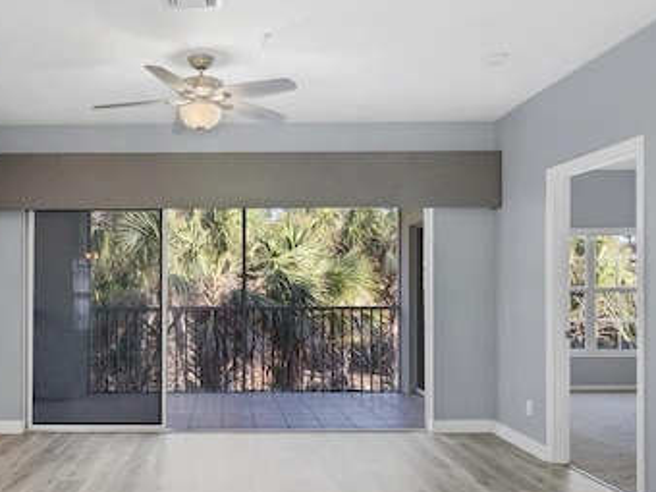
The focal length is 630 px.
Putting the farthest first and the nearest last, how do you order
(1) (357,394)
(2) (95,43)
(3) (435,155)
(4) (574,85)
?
(1) (357,394)
(3) (435,155)
(4) (574,85)
(2) (95,43)

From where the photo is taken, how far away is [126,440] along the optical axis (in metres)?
4.92

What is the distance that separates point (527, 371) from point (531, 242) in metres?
1.00

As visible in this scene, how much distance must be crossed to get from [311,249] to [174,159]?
305cm

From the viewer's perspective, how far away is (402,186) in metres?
5.61

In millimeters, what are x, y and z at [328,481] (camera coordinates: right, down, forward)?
(-3, 1533, 4068)

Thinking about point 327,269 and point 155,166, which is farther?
point 327,269

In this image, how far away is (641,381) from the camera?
3870 mm

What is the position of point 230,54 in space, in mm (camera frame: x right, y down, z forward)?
(-615, -1175, 3915)

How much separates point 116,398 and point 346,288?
11.6ft

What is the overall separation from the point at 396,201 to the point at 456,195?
51 centimetres

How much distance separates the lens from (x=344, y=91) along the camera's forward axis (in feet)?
15.6

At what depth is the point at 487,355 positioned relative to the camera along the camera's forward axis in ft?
18.8

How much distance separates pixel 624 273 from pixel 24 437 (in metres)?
7.13

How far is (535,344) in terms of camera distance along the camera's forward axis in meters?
5.06

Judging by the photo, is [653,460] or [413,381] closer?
[653,460]

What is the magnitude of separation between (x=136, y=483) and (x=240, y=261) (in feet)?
13.9

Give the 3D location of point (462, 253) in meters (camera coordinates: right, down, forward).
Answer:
(1.13, 0.08, 5.79)

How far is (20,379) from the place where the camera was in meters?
5.06

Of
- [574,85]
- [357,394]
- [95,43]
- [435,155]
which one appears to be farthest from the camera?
[357,394]

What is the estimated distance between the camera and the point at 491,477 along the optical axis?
4332mm

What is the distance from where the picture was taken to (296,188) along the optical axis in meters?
5.48

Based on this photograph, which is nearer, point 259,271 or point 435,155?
point 435,155
